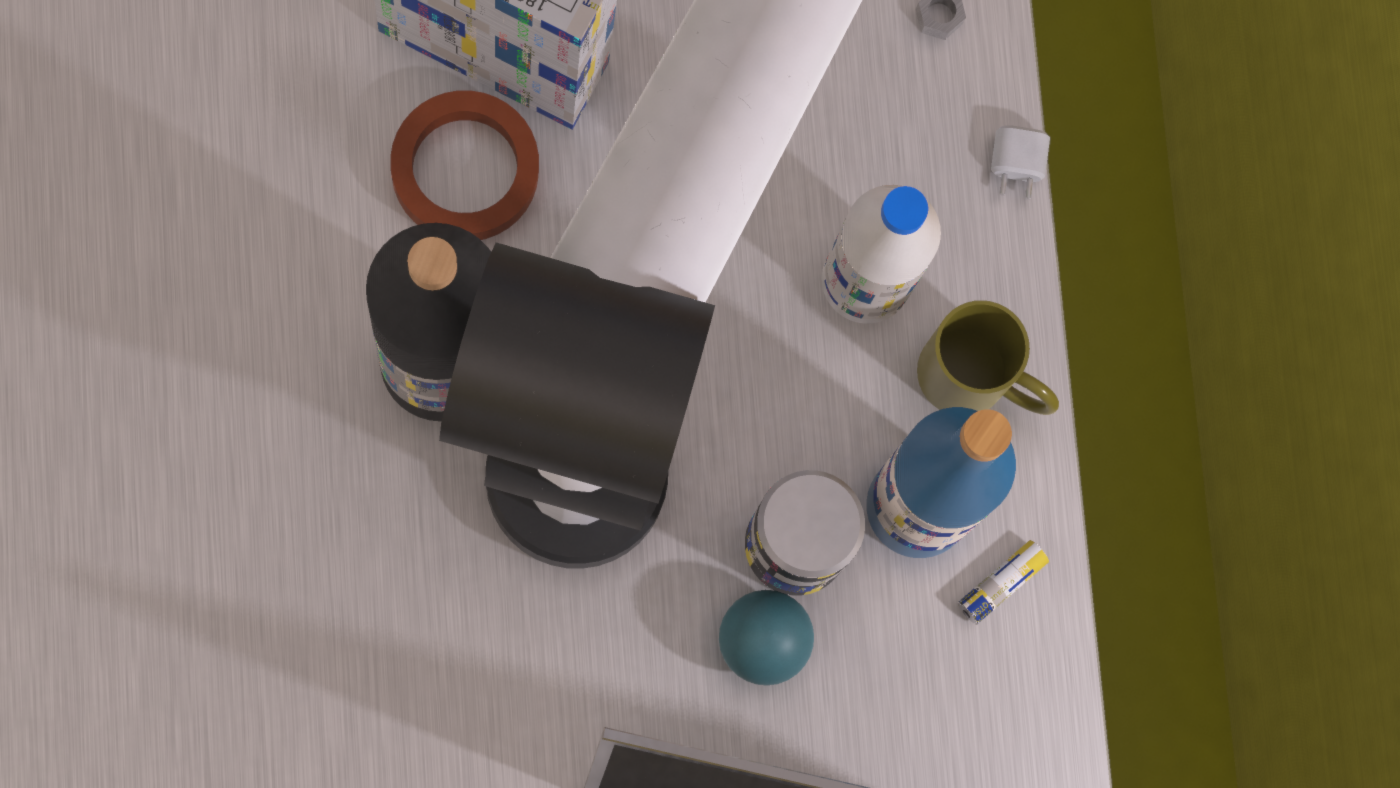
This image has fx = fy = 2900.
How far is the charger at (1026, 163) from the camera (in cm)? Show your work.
True size ~ 3.9 cm
Endpoints: (992, 158), (1045, 166)
Size in pixels = sqrt((1045 - 992)**2 + (166 - 158)**2) = 54 px
Distance = focal length * true size / size in pixels = 2900 * 3.9 / 54 = 209.4 cm
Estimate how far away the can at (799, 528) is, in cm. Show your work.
True size ~ 7.3 cm
Endpoints: (764, 496), (843, 568)
Size in pixels = sqrt((843 - 764)**2 + (568 - 496)**2) = 107 px
Distance = focal length * true size / size in pixels = 2900 * 7.3 / 107 = 197.9 cm
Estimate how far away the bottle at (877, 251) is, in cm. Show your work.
True size ~ 6.3 cm
Endpoints: (839, 232), (922, 274)
Size in pixels = sqrt((922 - 839)**2 + (274 - 232)**2) = 93 px
Distance = focal length * true size / size in pixels = 2900 * 6.3 / 93 = 196.5 cm
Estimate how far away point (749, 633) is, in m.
2.00
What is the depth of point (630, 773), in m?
1.91
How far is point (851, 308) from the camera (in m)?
2.08
